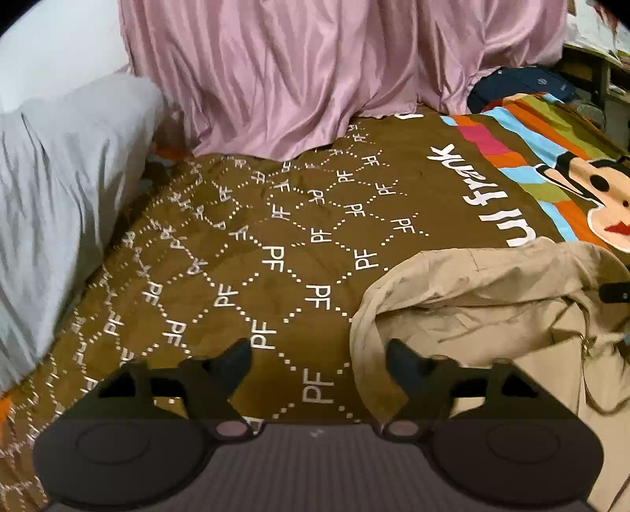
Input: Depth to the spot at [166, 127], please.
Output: 0.818 metres.
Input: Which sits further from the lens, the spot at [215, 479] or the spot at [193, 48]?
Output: The spot at [193, 48].
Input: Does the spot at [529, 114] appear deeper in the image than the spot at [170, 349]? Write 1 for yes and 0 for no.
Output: 1
